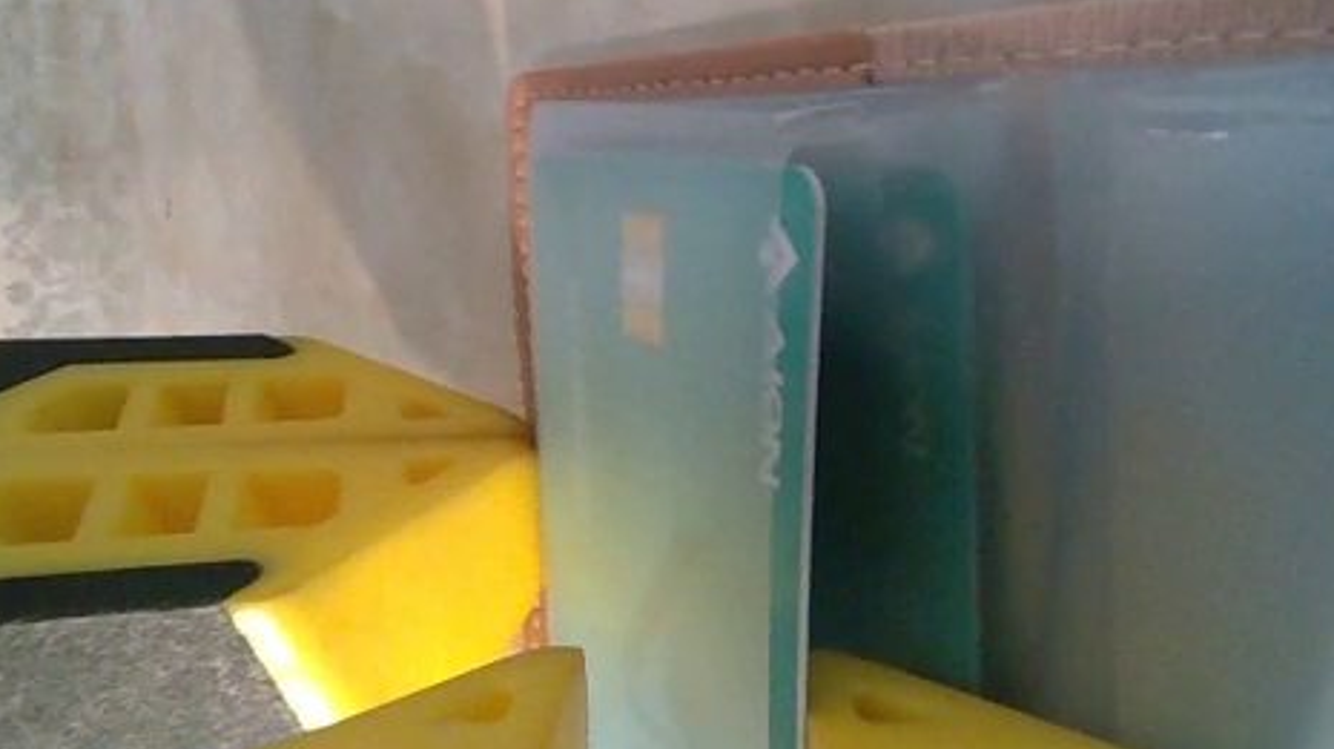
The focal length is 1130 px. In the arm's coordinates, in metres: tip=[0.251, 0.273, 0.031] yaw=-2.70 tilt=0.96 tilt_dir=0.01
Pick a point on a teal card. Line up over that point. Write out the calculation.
Teal card: pixel (664, 529)
Spot straight below the gripper: (697, 700)
Error right in the picture ~ -0.005 m
Error up in the picture ~ 0.012 m
Picture right, in the arm's axes = (cos(yaw), sin(yaw)) = (cos(-2.70), sin(-2.70)) = (-0.904, -0.427)
Picture up, in the arm's axes = (-sin(yaw), cos(yaw)) = (0.427, -0.904)
Move = error right * picture right + error up * picture up = -0.005 * (-0.904, -0.427) + 0.012 * (0.427, -0.904) = (0.010, -0.009) m
New position = tip + move = (0.251, 0.273) + (0.010, -0.009) = (0.261, 0.264) m
Distance to move = sqrt(0.010**2 + (-0.009)**2) = 0.013 m
Lined up before the move (within 0.02 m)? 0.013 < 0.02, so yes
